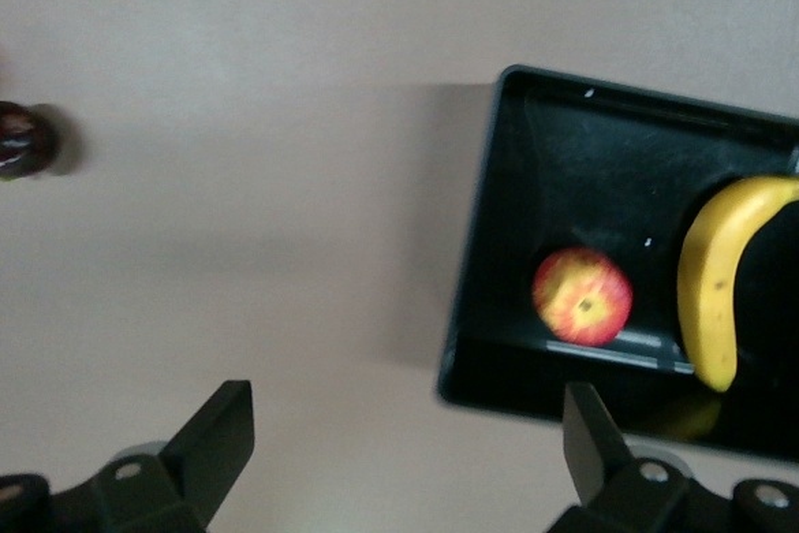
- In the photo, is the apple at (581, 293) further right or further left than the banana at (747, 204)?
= left
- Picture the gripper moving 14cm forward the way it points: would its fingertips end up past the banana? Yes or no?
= No.
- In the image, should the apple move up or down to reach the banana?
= up
